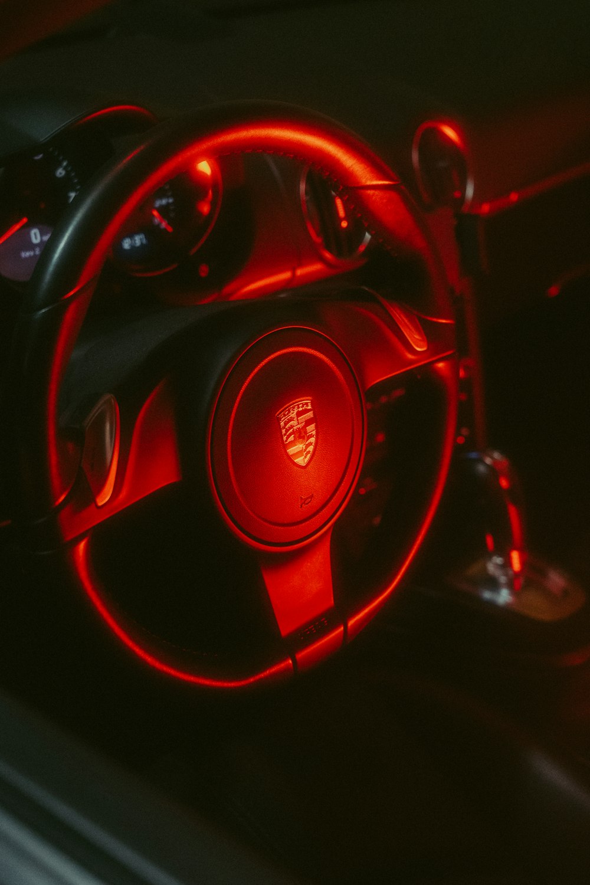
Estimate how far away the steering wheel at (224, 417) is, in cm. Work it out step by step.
Endpoints: (235, 105), (235, 689)
Real size ≈ 36.5 cm
Size in the image = 689 - 105 = 584 px
Focal length ≈ 1930 px
Depth = focal length · real size / size in the image = 1930 · 36.5 / 584 = 120.6 cm
